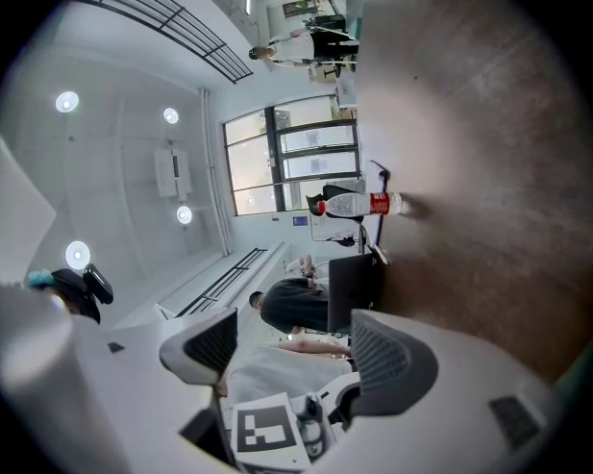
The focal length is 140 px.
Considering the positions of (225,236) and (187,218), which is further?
(225,236)

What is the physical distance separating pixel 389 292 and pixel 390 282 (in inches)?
1.43

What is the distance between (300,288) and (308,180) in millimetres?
3546

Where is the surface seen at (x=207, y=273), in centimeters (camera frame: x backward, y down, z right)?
(-374.5, 105.7, -259.4)

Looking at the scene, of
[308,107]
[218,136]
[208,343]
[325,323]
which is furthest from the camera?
[218,136]

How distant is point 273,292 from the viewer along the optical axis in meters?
1.180

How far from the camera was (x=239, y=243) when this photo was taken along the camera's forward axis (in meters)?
4.941

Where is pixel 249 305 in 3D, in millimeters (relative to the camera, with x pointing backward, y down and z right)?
(-2368, 1215, -837)

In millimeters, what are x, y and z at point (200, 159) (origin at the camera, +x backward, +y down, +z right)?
(-3839, -2520, -3083)

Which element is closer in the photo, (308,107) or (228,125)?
(308,107)

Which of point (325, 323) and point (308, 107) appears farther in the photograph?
point (308, 107)

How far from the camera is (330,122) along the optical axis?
3.349 metres

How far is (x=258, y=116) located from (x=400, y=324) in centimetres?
534.4

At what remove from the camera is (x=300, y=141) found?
147.09 inches

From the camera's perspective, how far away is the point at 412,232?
0.279 metres

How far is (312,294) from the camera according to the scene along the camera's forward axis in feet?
3.649

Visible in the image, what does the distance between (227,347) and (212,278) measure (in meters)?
4.165

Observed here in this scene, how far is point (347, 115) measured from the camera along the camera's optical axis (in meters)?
3.162

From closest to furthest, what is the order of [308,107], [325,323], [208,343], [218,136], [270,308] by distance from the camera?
[208,343], [325,323], [270,308], [308,107], [218,136]

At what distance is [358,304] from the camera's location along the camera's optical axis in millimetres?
536

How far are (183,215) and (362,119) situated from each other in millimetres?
4500

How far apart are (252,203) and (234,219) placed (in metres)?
0.841

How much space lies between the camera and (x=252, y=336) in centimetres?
255.2
